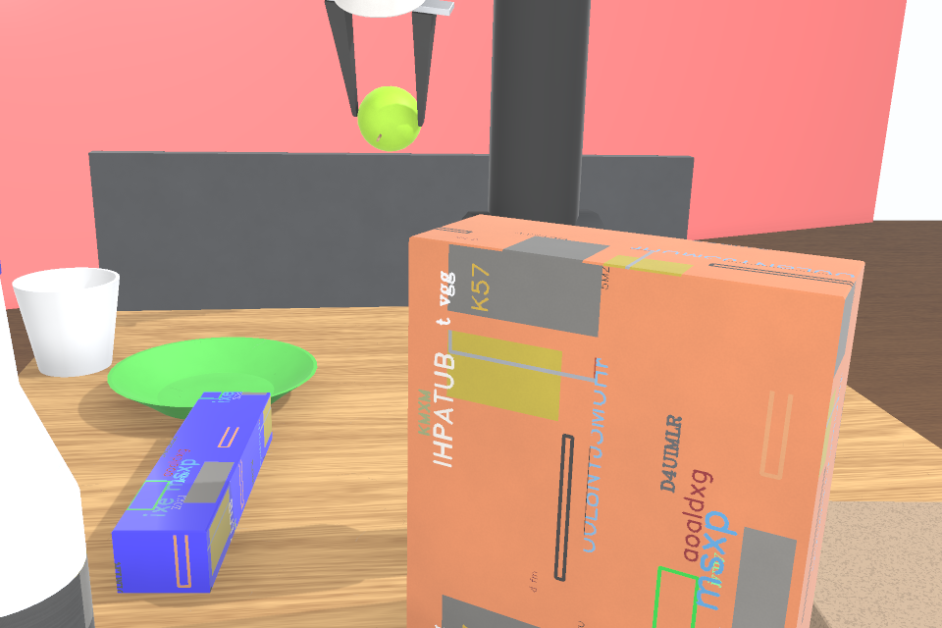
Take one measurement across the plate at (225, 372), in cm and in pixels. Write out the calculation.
Physical size ≈ 15.8 cm
Edge pixels: (117, 392), (313, 356)
Size in the image = √((313 − 117)² + (392 − 356)²) = 199 px
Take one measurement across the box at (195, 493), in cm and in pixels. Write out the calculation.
Physical size ≈ 5.8 cm
Edge pixels: (149, 474), (241, 512)
Size in the image = √((241 − 149)² + (512 − 474)²) = 100 px
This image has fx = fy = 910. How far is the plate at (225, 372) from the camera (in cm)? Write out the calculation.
Depth = focal length × physical size / size in the image = 910 × 15.8 / 199 = 72.3 cm
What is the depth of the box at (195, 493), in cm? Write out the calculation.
Depth = focal length × physical size / size in the image = 910 × 5.8 / 100 = 52.8 cm
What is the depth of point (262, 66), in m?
3.589
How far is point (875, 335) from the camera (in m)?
3.351
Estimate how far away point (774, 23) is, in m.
4.768
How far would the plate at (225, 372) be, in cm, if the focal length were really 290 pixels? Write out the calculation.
Depth = focal length × physical size / size in the image = 290 × 15.8 / 199 = 23.0 cm
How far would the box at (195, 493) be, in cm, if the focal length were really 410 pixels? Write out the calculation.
Depth = focal length × physical size / size in the image = 410 × 5.8 / 100 = 23.8 cm
